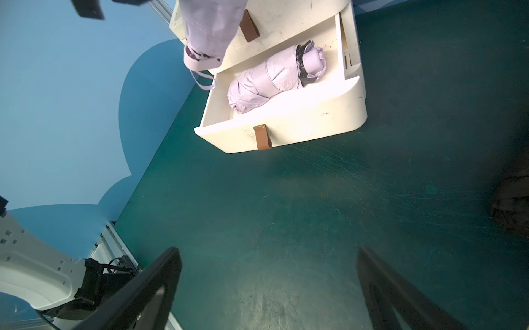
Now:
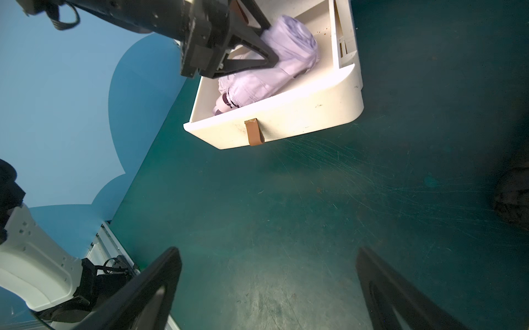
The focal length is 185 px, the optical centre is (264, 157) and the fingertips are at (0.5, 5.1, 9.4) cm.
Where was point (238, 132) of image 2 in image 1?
[246, 137]
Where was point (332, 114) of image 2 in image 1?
[337, 122]
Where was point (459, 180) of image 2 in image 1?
[458, 188]
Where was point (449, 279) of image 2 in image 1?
[449, 283]
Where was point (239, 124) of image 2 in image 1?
[248, 129]
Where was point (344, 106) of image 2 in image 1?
[348, 114]
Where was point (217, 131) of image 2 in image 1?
[226, 136]
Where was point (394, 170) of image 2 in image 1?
[396, 178]
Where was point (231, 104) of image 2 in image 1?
[241, 110]
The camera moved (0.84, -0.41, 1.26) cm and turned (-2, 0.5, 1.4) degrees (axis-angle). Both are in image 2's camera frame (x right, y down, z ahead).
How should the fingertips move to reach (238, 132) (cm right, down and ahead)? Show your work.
Match in image 1: (246, 137)
Lens distortion: small
Without the rotation = (246, 137) rotated by (2, -0.5, -1.4) degrees = (244, 131)
Shift in x = 244 - 238 = 6 px, too small to triangulate
Depth: about 28.5 cm
Right of the camera: about -4.0 cm
Down from the camera: about -3.7 cm
From the fingertips = (right, down, depth) - fingertips = (-4.0, -3.7, 28.5) - (0.5, 5.1, 9.4) = (-4.5, -8.8, 19.1) cm
If I closed now, would that point be between the fingertips? no
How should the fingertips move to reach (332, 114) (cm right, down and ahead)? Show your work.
Match in image 1: (337, 122)
Lens distortion: small
Without the rotation = (337, 122) rotated by (2, -0.5, -1.4) degrees = (335, 114)
Shift in x = 335 - 332 = 3 px, too small to triangulate
Depth: about 23.3 cm
Right of the camera: about 8.6 cm
Down from the camera: about -5.1 cm
From the fingertips = (right, down, depth) - fingertips = (8.6, -5.1, 23.3) - (0.5, 5.1, 9.4) = (8.1, -10.2, 13.9) cm
If I closed now, would that point be between the fingertips? no
